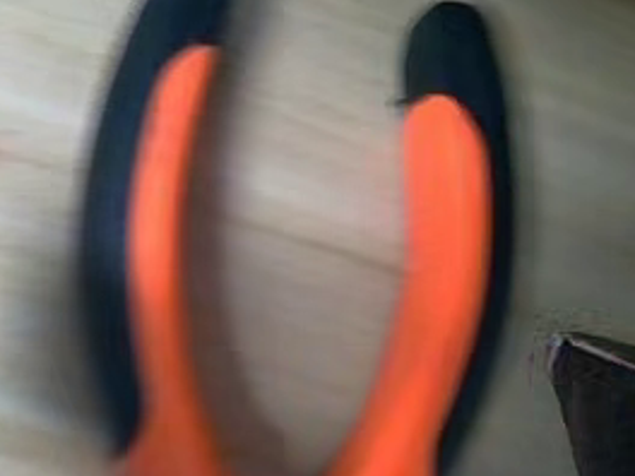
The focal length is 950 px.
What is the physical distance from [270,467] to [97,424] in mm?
24

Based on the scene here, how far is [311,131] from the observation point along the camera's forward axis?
13.8 cm

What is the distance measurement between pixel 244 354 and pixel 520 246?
1.70 inches

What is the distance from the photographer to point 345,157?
13.8 centimetres

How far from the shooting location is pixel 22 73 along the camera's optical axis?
129mm

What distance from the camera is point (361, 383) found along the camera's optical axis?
133 mm

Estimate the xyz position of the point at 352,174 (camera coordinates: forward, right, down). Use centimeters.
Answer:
(13.8, 0.5, -0.9)

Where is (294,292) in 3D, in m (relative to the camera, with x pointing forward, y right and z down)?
(0.132, -0.003, 0.008)

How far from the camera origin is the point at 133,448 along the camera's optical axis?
118 mm

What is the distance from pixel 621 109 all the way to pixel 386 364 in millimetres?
54

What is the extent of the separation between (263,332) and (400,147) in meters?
0.034

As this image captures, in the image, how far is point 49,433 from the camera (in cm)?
12.0

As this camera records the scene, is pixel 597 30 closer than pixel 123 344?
No

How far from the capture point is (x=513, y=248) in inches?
5.38

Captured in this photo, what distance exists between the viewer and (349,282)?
135mm

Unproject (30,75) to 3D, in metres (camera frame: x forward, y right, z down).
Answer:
(0.129, -0.040, -0.023)

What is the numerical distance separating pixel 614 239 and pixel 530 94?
24mm

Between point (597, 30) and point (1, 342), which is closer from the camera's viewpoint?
point (1, 342)

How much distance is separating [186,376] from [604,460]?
50 millimetres

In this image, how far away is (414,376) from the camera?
0.128 metres
